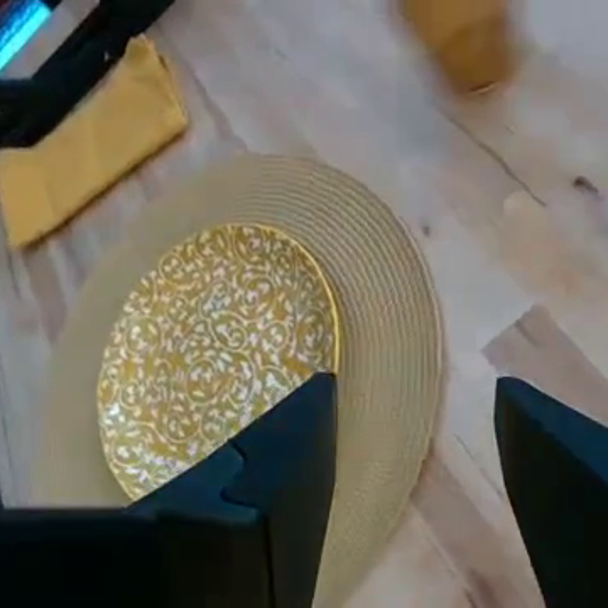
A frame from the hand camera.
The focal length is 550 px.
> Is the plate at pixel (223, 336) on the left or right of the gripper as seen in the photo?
From what I can see, left.
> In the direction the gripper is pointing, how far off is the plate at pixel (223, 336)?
29.2 centimeters more.
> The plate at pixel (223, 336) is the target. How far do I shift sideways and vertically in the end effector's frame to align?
The gripper should go 12.2 centimeters left and 11.6 centimeters down.
